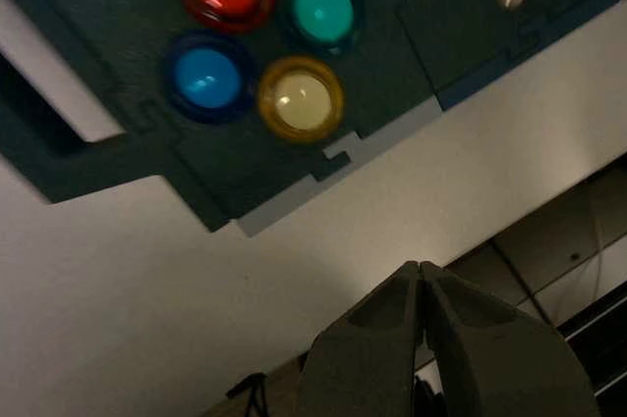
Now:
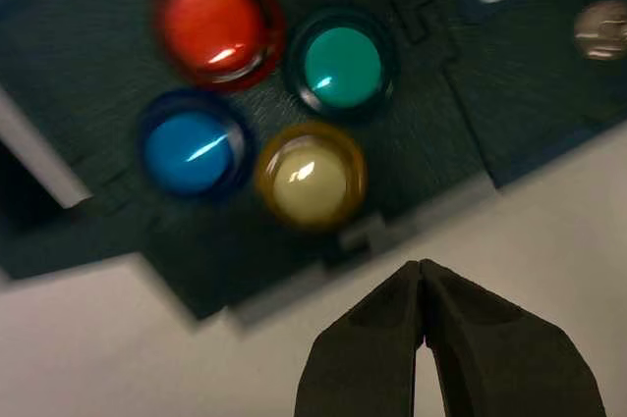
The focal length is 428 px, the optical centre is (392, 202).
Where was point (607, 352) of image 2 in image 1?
[473, 149]
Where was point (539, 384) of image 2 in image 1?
on the gripper
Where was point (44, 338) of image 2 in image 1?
out of view
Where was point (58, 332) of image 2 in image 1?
out of view
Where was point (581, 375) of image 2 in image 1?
on the gripper
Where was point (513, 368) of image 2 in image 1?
on the gripper
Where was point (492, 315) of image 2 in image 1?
on the gripper
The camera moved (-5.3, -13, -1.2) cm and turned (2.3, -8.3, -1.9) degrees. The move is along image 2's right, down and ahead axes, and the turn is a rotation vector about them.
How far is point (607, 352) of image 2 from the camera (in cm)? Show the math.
Same point in image 1: (473, 149)
Lens distortion: small
With the camera's turn undone = (473, 149) rotated by (-2.3, 8.3, 1.9) degrees = (541, 169)
Disparity in y = 169 - 352 = -183 px
Pixels from centre = 169 - 202 = -33 px
Depth = (focal length * move down - pixels from centre * move ahead) / disparity = (428 * (-13) - (-33) * (-1.2)) / (-183) = (-5564 - 39.6) / (-183) = -5603.6 / (-183) = 30.6 cm
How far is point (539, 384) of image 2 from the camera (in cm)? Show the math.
Same point in image 1: it moves with the camera, so can't triangulate
Depth by eye ~ 7.1 cm
